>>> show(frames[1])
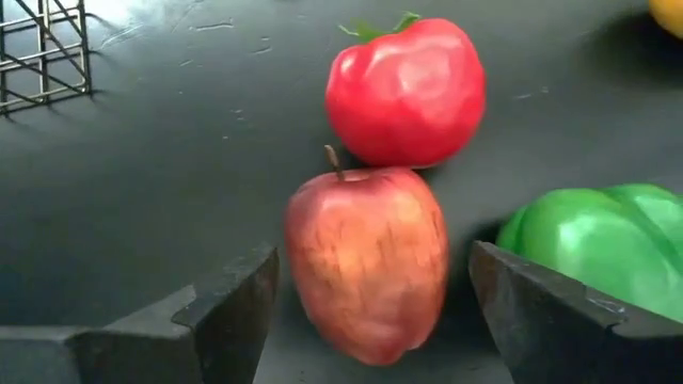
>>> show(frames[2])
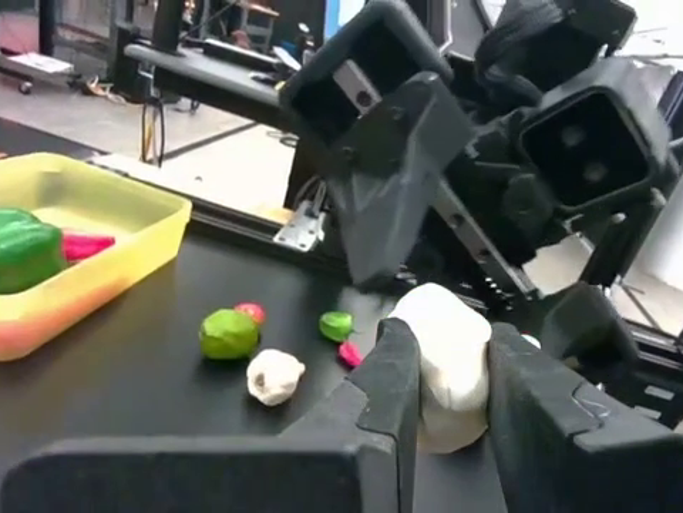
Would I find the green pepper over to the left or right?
left
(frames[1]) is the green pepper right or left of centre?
right
